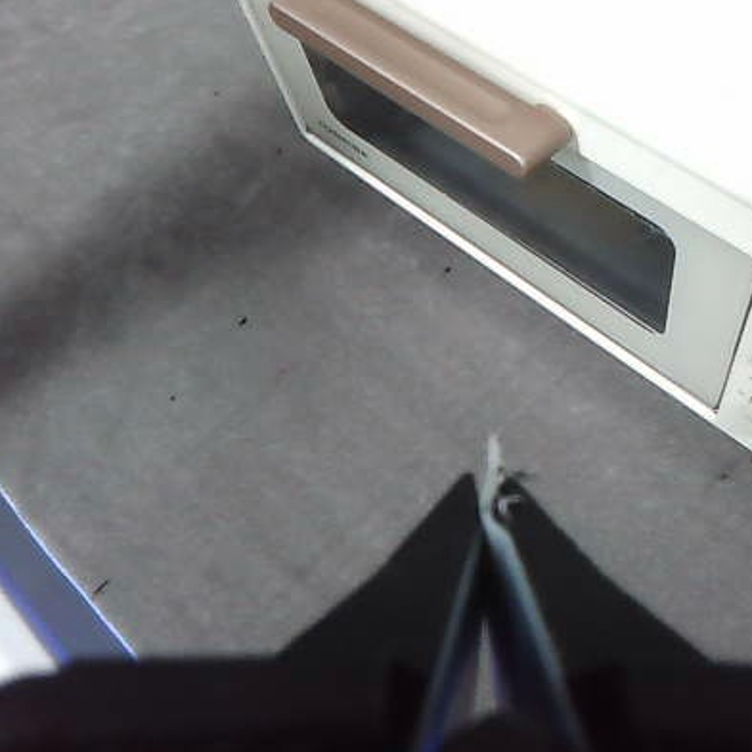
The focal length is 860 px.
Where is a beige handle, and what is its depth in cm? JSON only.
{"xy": [515, 134], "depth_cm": 29.8}
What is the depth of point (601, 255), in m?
0.371
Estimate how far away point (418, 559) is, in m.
0.099
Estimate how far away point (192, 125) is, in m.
0.572
